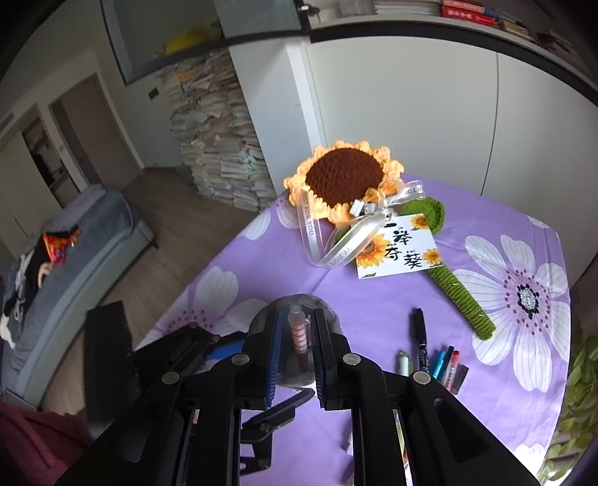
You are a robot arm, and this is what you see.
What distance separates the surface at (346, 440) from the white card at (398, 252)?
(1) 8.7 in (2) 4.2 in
(1)

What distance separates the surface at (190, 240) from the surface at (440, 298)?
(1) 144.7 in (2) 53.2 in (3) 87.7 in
(2)

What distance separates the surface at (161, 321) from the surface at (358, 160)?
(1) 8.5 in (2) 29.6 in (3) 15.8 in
(3)

